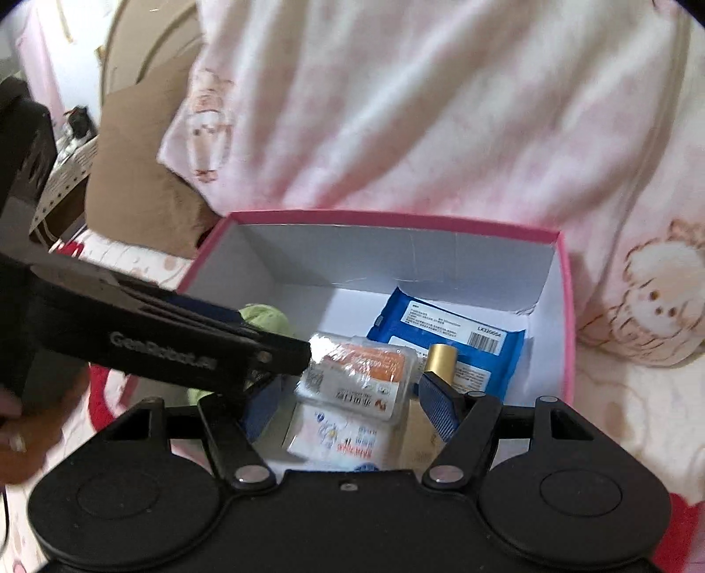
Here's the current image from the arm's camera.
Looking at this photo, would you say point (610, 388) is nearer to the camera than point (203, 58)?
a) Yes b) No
a)

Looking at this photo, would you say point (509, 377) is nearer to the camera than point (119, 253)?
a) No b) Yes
b)

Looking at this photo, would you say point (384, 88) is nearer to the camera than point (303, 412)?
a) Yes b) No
a)

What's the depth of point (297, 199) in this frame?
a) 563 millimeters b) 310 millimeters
b)

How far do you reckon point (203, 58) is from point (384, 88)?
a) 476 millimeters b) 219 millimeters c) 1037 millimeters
b)

